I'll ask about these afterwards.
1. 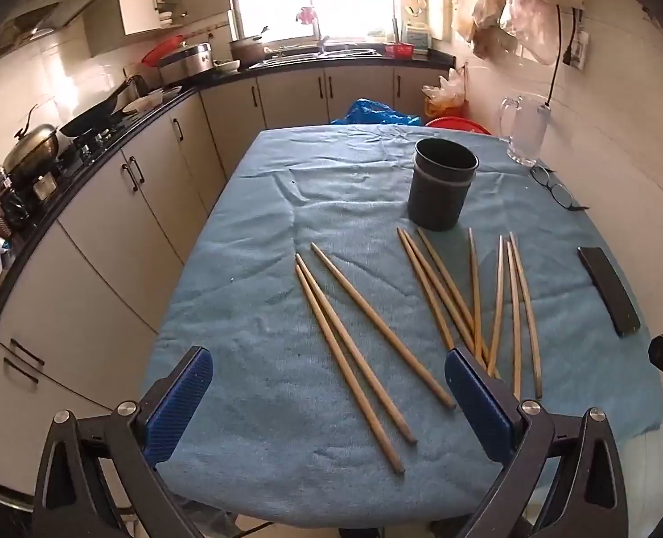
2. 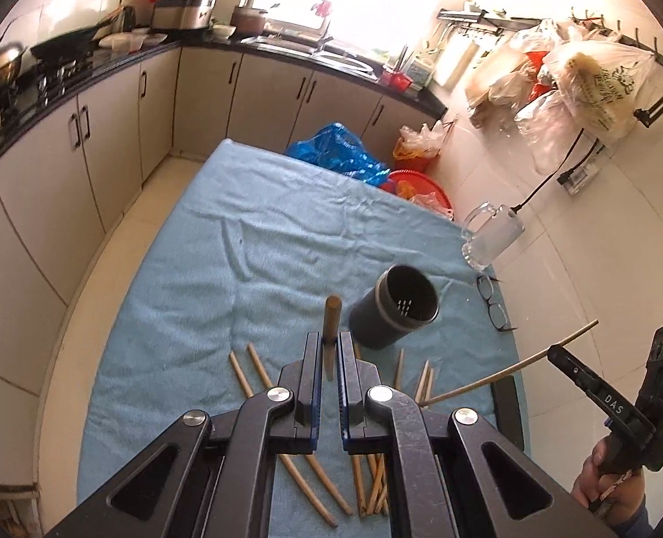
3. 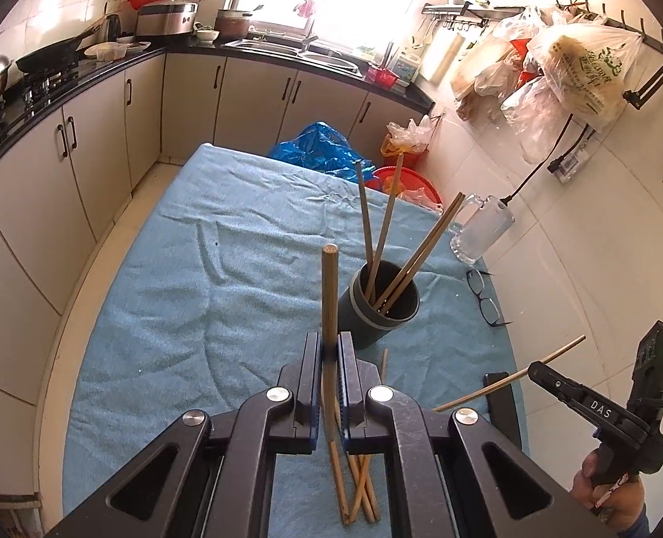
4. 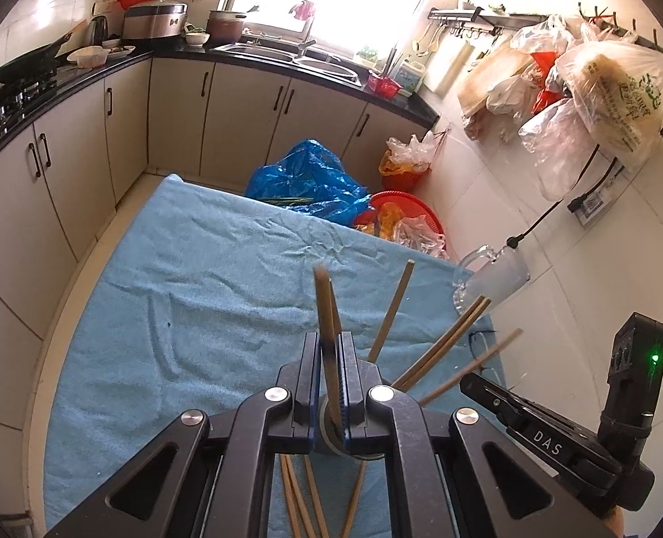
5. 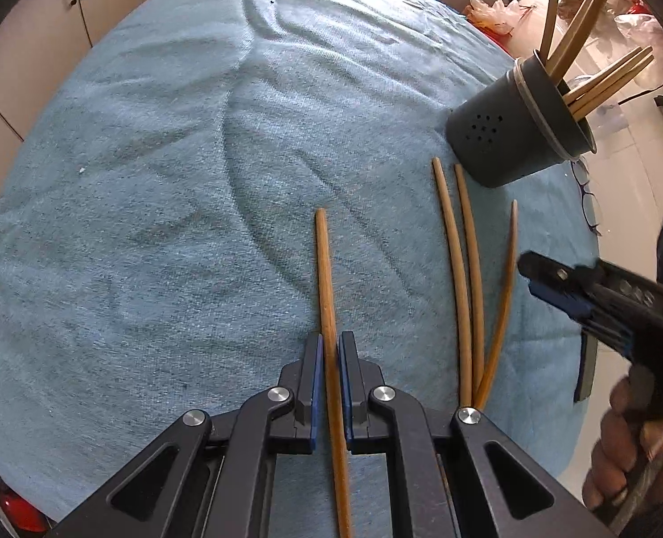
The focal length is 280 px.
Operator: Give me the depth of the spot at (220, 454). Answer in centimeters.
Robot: Approximately 6.2 centimeters
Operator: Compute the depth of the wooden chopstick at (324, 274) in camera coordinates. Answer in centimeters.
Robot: Approximately 12.9 centimeters
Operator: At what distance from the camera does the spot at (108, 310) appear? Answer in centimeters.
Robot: Approximately 9.3 centimeters
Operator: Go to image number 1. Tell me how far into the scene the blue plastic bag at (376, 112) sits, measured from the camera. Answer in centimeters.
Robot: Approximately 83.7 centimeters
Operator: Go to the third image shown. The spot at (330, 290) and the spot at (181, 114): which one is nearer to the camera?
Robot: The spot at (330, 290)
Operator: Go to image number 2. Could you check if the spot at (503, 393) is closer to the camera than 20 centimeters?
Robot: No
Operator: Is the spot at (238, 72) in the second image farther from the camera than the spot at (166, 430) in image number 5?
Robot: Yes
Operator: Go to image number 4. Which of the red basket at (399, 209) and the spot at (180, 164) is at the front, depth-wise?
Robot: The red basket at (399, 209)
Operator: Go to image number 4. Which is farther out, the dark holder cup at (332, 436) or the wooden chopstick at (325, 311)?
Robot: The dark holder cup
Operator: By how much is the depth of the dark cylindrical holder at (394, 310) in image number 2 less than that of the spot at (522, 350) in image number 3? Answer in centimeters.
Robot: 26.2 centimeters
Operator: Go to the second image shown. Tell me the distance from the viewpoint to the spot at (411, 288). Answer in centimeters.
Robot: Approximately 34.4 centimeters
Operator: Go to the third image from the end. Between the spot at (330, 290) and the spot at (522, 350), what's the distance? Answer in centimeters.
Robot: Approximately 68.6 centimeters
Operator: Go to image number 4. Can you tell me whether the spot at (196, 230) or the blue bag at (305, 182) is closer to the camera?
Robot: The spot at (196, 230)
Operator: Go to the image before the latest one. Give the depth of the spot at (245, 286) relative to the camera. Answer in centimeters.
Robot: Approximately 35.8 centimeters
